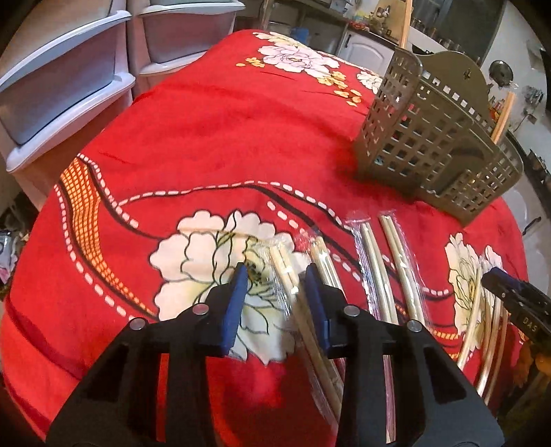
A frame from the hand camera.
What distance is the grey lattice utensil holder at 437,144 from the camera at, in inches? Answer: That's 5.1 inches.
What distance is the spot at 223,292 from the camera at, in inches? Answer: That's 3.6 inches.
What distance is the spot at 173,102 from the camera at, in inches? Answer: That's 7.3 inches.
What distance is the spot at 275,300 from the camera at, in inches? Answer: That's 4.3 inches.
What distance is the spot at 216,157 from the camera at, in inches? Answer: That's 6.0 inches.
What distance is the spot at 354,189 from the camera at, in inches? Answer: That's 6.6 inches.
